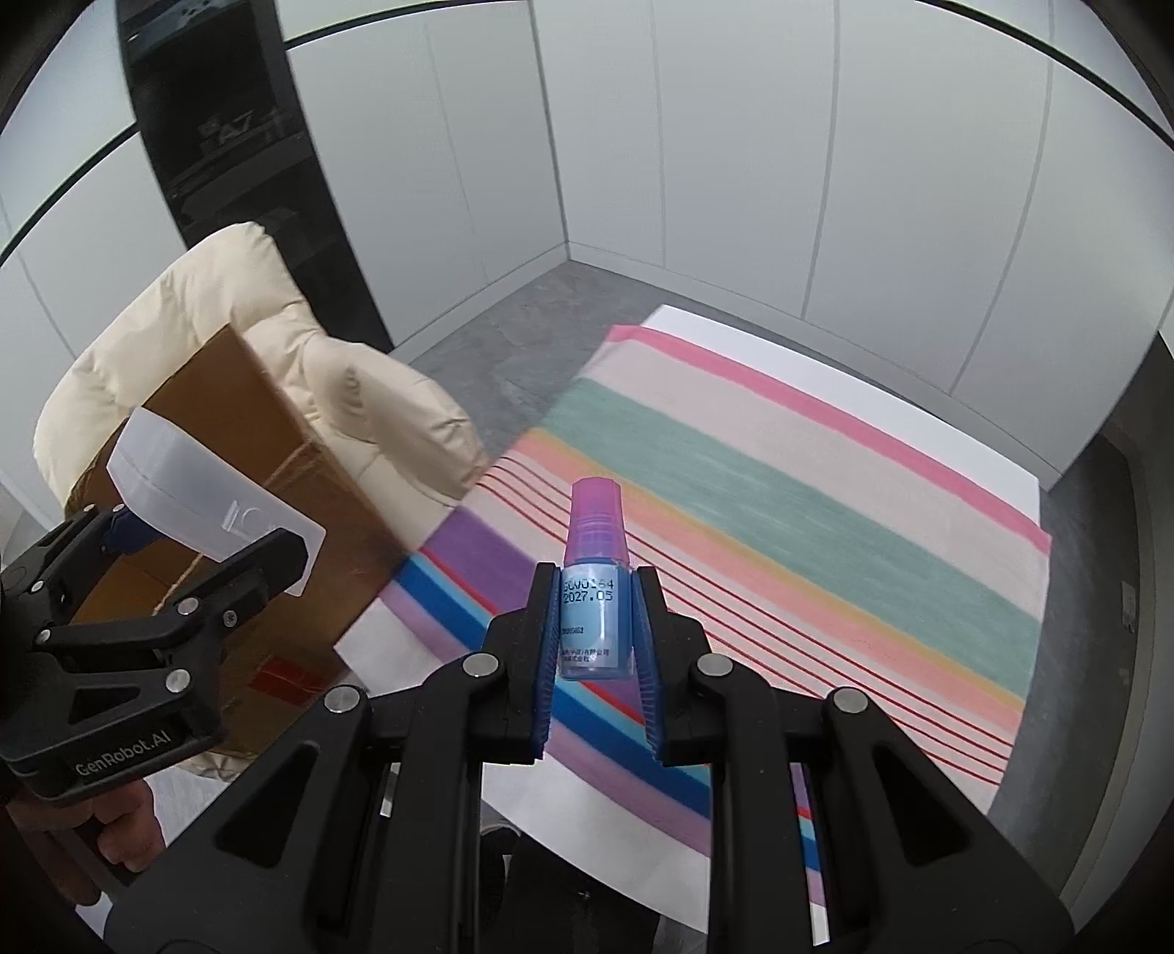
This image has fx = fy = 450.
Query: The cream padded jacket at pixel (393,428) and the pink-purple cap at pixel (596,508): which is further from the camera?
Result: cream padded jacket
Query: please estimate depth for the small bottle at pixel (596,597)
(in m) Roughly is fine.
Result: 0.11
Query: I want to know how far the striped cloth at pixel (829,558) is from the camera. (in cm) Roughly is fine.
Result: 33
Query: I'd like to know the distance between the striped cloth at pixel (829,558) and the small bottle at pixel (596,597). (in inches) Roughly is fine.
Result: 12
